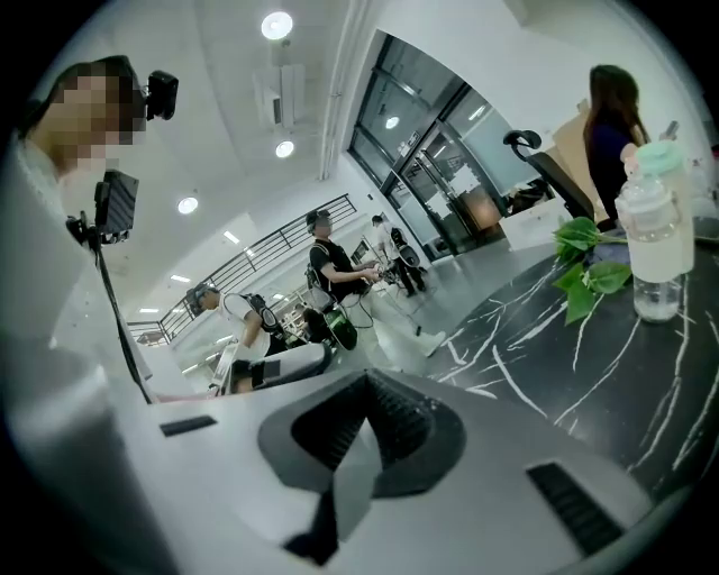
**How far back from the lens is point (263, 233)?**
about 4.520 metres

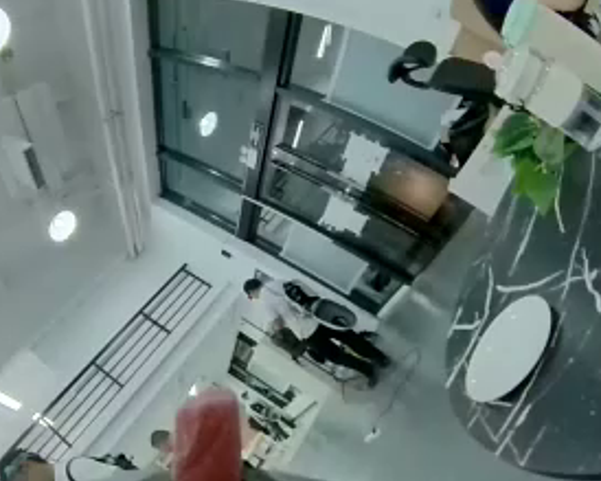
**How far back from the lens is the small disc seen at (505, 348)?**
about 0.437 metres

